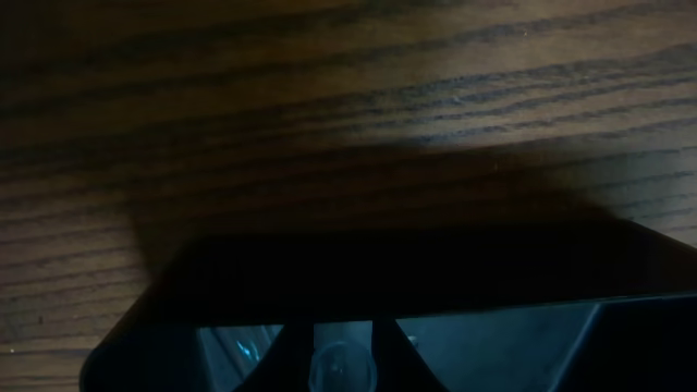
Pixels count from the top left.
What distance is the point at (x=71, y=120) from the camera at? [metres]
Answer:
0.09
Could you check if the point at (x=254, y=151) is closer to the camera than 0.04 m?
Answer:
No.
